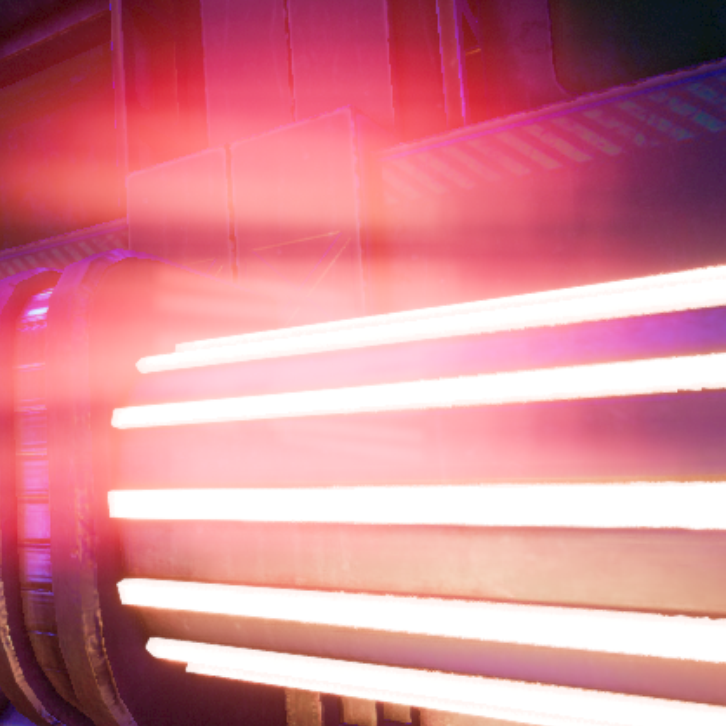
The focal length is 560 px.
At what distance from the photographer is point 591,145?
62.5 inches

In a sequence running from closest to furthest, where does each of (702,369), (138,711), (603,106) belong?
(702,369)
(138,711)
(603,106)

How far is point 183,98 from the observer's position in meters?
2.66

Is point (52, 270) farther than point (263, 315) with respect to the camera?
No

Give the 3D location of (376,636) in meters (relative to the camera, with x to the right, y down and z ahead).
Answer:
(0.02, 0.43, 0.86)

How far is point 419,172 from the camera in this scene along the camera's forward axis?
1.74 metres

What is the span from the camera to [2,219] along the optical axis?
333cm

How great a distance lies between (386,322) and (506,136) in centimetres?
90

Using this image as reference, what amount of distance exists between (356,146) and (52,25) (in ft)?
8.35

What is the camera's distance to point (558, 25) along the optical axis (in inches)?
92.0

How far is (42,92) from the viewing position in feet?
10.8

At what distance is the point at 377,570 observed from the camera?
84cm

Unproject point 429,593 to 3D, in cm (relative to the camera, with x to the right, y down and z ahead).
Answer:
(9, 34, 82)

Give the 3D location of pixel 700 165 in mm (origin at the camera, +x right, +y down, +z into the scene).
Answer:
(840, -493, 1504)

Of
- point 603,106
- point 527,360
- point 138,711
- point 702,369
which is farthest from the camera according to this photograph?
point 603,106

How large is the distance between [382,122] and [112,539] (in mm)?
1861

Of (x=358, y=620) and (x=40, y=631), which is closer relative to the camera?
(x=358, y=620)

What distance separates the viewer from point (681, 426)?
0.73m

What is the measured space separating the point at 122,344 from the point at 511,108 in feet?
5.87

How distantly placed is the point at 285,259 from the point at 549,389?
112 centimetres

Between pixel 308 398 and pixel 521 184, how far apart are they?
1.08 m

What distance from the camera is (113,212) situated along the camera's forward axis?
3.03m

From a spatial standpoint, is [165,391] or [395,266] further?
[395,266]
